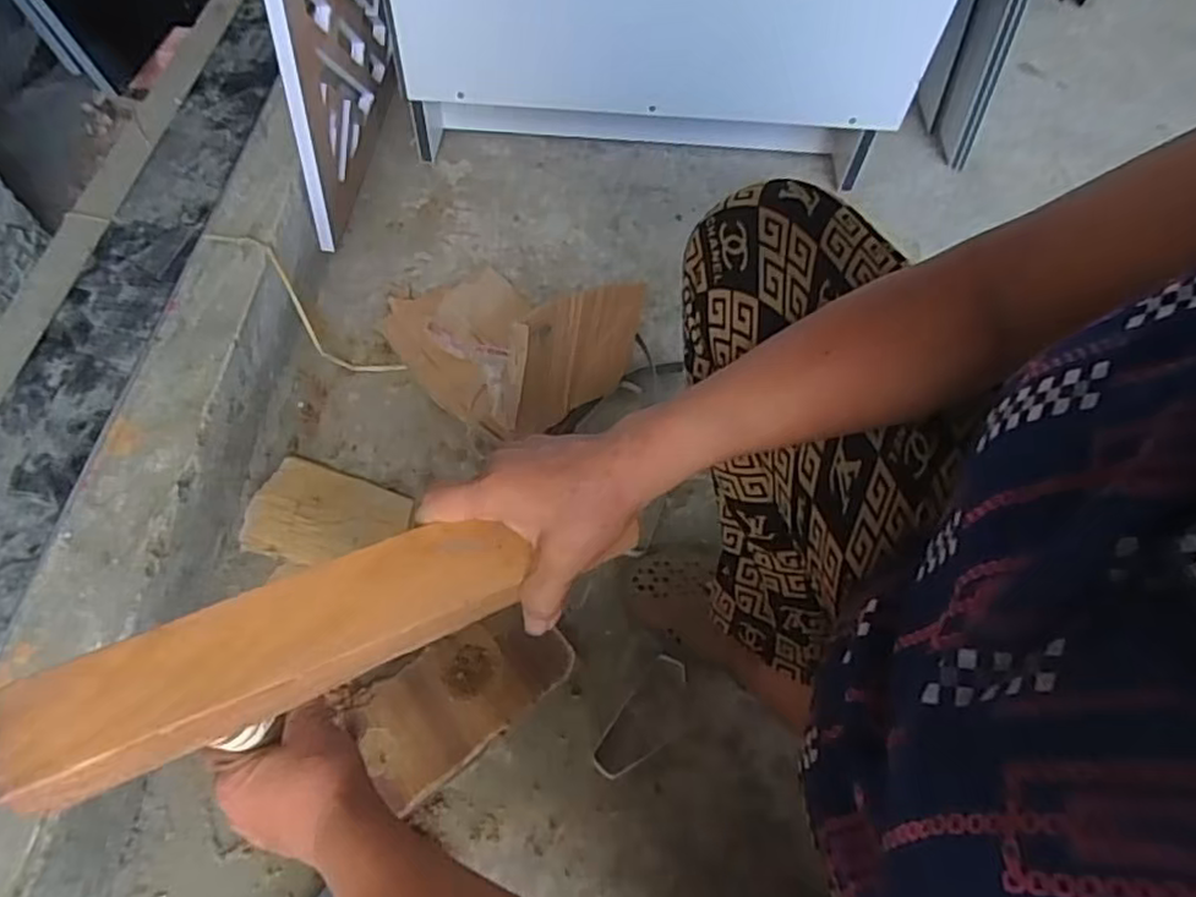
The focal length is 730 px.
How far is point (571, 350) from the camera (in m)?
0.688
